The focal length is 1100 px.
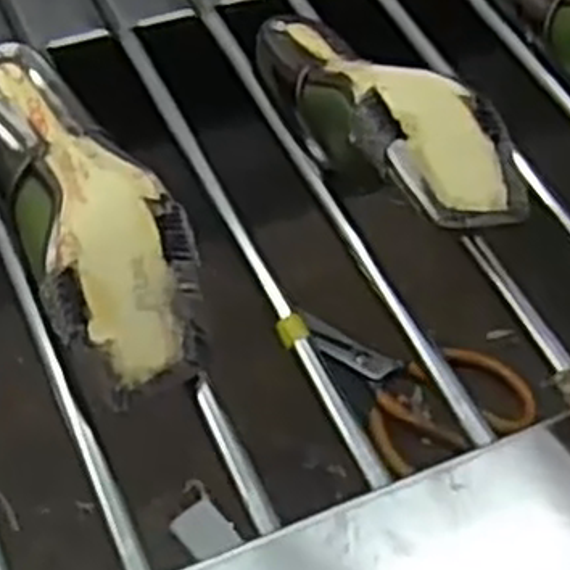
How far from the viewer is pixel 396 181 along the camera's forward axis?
59.2 cm

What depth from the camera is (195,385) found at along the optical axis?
1.930 feet

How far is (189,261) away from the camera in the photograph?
1.918 ft

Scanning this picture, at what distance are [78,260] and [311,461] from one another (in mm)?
277

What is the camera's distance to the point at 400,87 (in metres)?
0.620

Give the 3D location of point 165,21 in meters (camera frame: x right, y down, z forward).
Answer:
(-0.084, -0.185, 0.764)

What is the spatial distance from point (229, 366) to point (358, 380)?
106 millimetres

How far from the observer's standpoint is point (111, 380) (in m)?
0.563

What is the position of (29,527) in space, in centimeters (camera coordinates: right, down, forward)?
(-16.8, 15.9, 72.2)

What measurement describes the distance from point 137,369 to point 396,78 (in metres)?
0.221

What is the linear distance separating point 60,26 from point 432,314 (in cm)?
35.3

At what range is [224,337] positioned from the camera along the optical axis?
29.75 inches

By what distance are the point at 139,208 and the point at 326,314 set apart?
0.283 m

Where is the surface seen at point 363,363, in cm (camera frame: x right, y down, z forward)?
(5.7, 5.7, 81.5)

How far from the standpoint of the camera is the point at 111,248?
568 millimetres

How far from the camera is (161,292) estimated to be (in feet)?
1.893

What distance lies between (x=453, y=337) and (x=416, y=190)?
0.905ft

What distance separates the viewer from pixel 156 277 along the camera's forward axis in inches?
22.70
